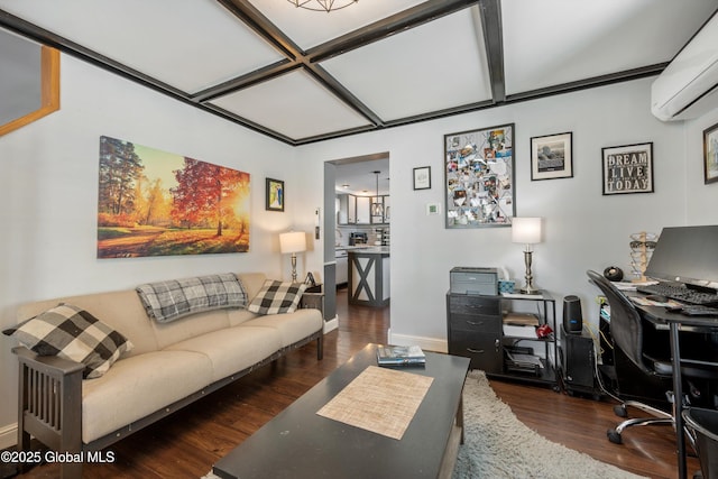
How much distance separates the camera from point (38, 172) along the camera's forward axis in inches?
71.7

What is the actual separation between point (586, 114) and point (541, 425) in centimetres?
244

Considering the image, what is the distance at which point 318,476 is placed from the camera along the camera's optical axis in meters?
0.89

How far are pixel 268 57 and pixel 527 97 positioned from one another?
7.23ft

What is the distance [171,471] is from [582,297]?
3108 millimetres

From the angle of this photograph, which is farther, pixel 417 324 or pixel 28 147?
pixel 417 324

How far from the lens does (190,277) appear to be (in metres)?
2.65

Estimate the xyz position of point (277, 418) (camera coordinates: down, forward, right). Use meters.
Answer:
(0.73, 1.19, -0.33)

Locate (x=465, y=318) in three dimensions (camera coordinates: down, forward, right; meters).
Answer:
(0.67, 2.52, 0.91)

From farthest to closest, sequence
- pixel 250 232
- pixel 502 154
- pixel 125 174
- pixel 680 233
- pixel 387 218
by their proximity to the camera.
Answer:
pixel 387 218, pixel 250 232, pixel 502 154, pixel 125 174, pixel 680 233

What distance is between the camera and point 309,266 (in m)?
3.86

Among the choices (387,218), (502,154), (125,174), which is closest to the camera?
(125,174)

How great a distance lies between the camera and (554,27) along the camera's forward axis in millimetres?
1765

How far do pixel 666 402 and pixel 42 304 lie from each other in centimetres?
399

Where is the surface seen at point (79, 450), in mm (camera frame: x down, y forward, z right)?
(940, 1312, -1248)

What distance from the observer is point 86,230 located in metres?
2.03

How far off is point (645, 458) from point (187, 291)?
10.3 feet

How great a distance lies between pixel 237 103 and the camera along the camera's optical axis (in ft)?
9.07

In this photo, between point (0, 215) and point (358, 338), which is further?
point (358, 338)

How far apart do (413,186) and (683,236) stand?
2.06 meters

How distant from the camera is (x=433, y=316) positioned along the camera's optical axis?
10.2 feet

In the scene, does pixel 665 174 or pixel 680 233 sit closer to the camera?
pixel 680 233

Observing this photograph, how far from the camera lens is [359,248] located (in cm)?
689
